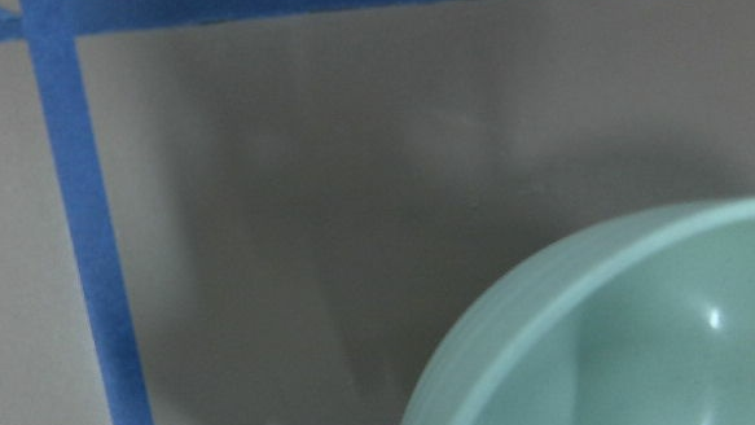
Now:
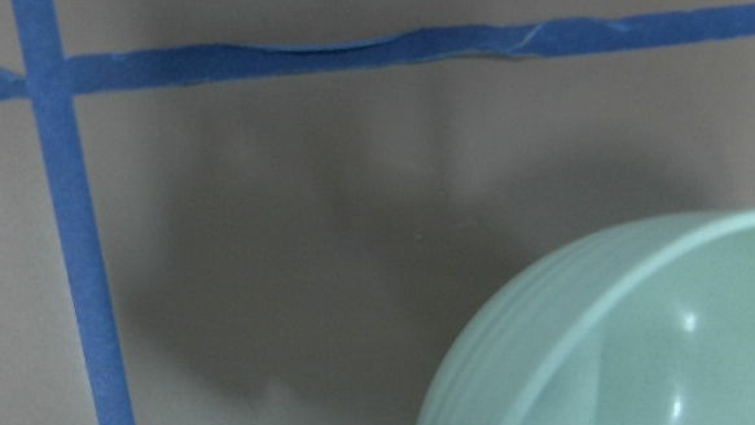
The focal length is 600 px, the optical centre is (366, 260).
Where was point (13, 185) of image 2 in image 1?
[10, 143]
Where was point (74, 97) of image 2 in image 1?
[77, 39]
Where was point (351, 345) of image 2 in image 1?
[395, 329]
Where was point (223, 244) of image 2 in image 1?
[249, 211]
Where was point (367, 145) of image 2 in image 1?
[415, 96]
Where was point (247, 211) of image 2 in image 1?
[277, 174]
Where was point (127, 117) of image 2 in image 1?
[138, 62]
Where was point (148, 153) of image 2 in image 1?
[162, 105]
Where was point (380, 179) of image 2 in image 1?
[430, 136]
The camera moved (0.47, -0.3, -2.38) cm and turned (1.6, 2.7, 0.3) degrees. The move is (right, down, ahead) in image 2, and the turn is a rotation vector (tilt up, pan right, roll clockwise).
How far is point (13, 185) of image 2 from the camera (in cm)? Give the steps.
Match in image 1: (10, 143)
Lens distortion: small
Corrected for the turn = (10, 143) rotated by (-1.6, -2.7, -0.3) degrees = (-28, 159)
Shift in x = -28 - 13 = -41 px
Pixels from centre = -28 - 366 = -394 px
Depth = (focal length · move right - pixels from centre · move ahead) / shift = (600 · 0.47 - (-394) · (-2.38)) / (-41) = (282 - 937.72) / (-41) = -655.72 / (-41) = 16.0 cm
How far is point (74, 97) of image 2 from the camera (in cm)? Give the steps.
Match in image 1: (77, 39)
Lens distortion: small
Corrected for the turn = (77, 39) rotated by (-1.6, -2.7, -0.3) degrees = (43, 54)
Shift in y = 54 - 97 = -43 px
Pixels from centre = 54 - 260 = -206 px
Depth = (focal length · move down - pixels from centre · move ahead) / shift = (600 · (-0.3) - (-206) · (-2.38)) / (-43) = (-180 - 490.28) / (-43) = -670.28 / (-43) = 15.6 cm
